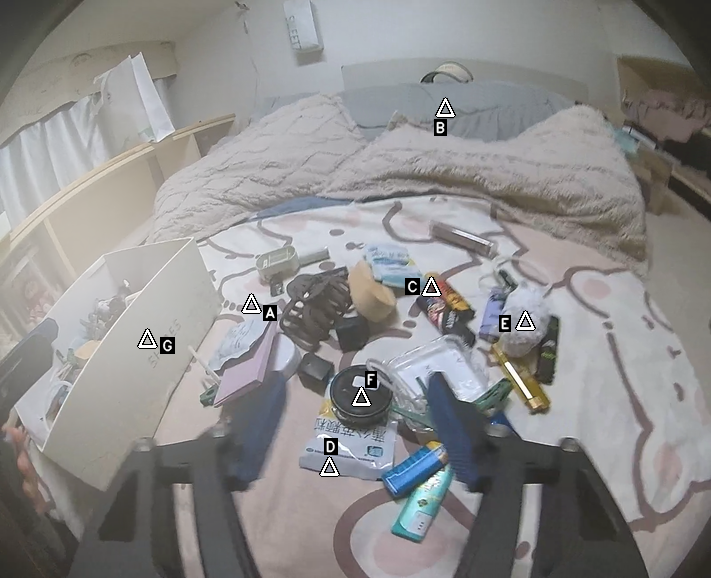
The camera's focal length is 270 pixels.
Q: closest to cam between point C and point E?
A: point E
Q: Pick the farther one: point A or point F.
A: point A
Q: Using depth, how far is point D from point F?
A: 0.058 m
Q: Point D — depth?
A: 0.172 m
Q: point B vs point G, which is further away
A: point B
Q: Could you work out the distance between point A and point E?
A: 0.317 m
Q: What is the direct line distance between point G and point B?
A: 0.897 m
